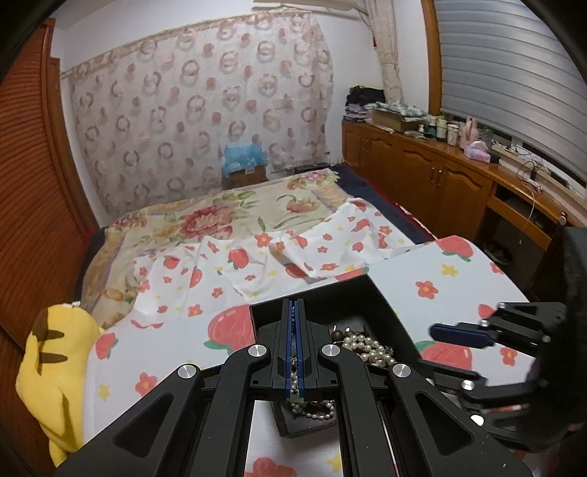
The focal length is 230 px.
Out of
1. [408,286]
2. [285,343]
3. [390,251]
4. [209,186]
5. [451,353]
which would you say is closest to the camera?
[285,343]

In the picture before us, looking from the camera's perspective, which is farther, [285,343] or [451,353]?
[451,353]

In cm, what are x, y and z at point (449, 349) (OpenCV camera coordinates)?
(18.4, 11.8, 19.9)

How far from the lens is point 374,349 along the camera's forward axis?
19.7cm

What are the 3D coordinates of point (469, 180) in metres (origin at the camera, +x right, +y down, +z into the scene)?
(0.987, -0.390, 0.937)

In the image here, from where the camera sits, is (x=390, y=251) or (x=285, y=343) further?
(x=390, y=251)

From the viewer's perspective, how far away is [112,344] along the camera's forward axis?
0.226 metres

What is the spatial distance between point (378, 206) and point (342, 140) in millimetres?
1381

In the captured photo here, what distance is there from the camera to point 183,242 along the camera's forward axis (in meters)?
0.890

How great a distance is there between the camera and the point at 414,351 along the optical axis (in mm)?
161

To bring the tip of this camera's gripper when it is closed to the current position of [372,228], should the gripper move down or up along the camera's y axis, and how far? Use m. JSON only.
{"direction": "up", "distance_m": 0.110}

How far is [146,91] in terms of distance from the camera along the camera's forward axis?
1158 millimetres

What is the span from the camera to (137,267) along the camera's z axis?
0.718m

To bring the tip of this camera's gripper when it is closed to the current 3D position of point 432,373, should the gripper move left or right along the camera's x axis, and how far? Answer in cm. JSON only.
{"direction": "right", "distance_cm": 9.8}

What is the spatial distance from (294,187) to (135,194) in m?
1.472

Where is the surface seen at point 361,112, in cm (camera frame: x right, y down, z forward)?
(60.9, -121.8, 167.6)

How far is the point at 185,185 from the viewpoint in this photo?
1.766 meters

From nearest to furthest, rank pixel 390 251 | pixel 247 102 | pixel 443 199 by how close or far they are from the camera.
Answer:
pixel 390 251, pixel 443 199, pixel 247 102

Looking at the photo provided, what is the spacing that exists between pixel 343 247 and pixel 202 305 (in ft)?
1.538

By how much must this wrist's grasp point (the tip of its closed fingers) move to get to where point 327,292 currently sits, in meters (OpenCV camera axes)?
(0.035, 0.009, 0.096)

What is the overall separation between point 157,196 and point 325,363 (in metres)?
2.103

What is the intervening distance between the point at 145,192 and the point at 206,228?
1208 millimetres

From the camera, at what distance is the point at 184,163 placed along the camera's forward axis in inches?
65.30

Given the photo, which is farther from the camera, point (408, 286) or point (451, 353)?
point (408, 286)

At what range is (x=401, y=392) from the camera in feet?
0.179

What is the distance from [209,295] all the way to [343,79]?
84.12 inches

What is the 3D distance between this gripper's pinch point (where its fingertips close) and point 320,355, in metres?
0.054
